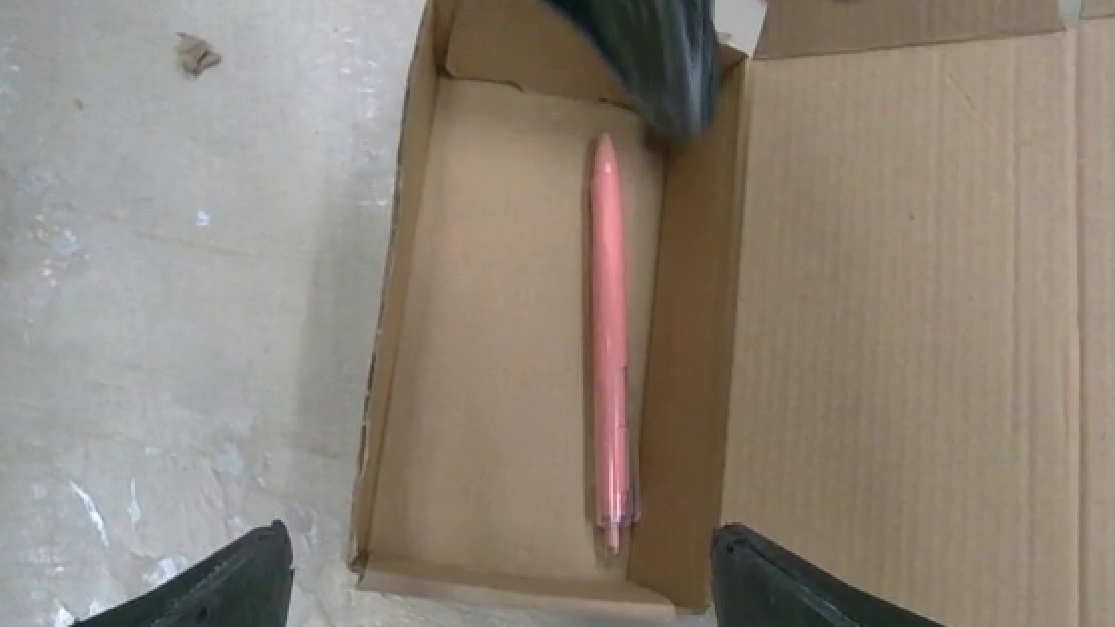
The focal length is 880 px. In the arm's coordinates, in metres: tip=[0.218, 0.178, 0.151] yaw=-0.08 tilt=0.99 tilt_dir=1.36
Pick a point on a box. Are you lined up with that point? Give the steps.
Box: pixel (975, 350)
Where the gripper would land if it went straight down: (427, 516)
Gap right in the picture ~ 0.140 m
Gap up in the picture ~ 0.044 m
Picture right, in the arm's axes = (cos(yaw), sin(yaw)) = (cos(-0.08), sin(-0.08)) = (0.997, -0.080)
Picture up, in the arm's axes = (-sin(yaw), cos(yaw)) = (0.080, 0.997)
Move = gap right * picture right + gap up * picture up = 0.140 * (0.997, -0.080) + 0.044 * (0.080, 0.997) = (0.143, 0.033) m
Goal = tip + move = (0.218, 0.178) + (0.143, 0.033) = (0.361, 0.211) m
Distance to move = sqrt(0.143**2 + 0.033**2) = 0.147 m
Lined up (within 0.02 m)? 0.147 >= 0.02, so no
